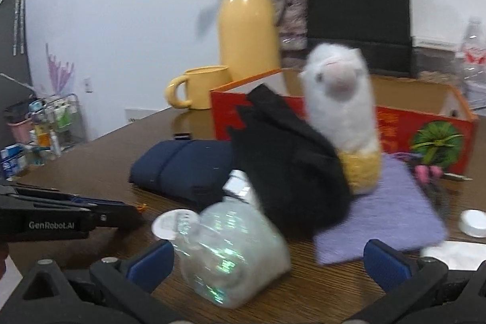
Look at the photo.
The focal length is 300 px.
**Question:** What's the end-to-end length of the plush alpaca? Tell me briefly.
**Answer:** The physical length of the plush alpaca comes to roughly 11.1 cm.

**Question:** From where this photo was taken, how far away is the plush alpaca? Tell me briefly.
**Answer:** The plush alpaca is at a depth of 18.6 cm.

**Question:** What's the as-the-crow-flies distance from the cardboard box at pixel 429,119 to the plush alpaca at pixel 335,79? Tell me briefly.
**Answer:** The cardboard box at pixel 429,119 and the plush alpaca at pixel 335,79 are 14.5 cm apart.

